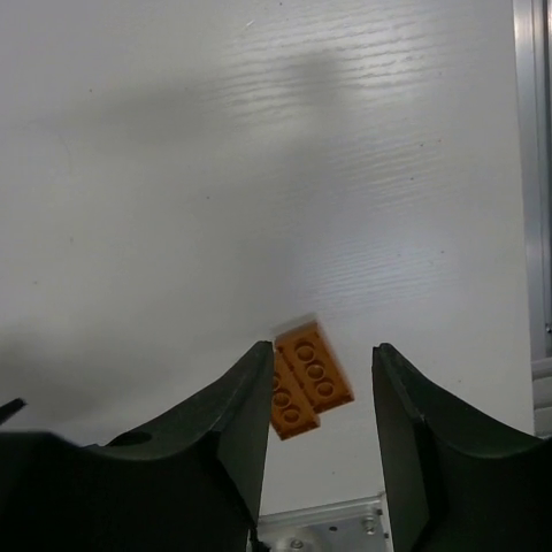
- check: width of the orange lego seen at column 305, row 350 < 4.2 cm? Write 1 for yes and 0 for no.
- 1
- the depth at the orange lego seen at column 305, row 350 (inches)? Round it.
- 12 in
